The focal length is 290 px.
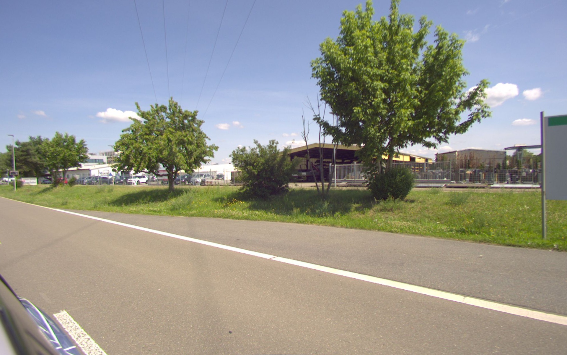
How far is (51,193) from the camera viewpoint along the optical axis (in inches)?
1339

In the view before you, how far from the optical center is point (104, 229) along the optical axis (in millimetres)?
9485

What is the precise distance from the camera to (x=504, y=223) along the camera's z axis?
7871mm

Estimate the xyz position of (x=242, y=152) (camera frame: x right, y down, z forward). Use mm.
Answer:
(-1776, -1127, 14149)

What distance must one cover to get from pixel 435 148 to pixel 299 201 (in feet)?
18.8

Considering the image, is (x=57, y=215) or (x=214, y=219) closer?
(x=214, y=219)

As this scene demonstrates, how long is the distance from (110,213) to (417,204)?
553 inches

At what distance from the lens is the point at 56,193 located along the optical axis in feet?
107

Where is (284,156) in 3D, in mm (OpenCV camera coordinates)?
(244, -935, 13983)

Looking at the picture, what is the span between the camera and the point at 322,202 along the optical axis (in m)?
12.6

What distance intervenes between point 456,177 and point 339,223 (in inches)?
994

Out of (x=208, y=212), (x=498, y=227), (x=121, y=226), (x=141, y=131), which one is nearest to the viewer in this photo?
(x=498, y=227)

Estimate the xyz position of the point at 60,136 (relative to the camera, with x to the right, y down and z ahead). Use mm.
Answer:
(-26044, -4619, 35012)

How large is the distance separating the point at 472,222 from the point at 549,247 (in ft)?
6.72

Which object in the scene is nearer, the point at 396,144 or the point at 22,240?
the point at 22,240

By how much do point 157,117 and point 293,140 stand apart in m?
8.85

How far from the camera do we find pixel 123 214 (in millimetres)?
14212

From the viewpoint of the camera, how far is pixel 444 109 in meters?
9.80

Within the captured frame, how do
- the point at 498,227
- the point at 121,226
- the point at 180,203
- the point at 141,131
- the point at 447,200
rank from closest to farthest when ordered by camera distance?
the point at 498,227 < the point at 121,226 < the point at 447,200 < the point at 180,203 < the point at 141,131

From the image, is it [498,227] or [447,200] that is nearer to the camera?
[498,227]

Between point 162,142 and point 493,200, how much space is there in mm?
16513

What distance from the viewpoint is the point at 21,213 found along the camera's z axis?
15453mm

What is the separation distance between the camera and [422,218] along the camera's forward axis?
9.24m
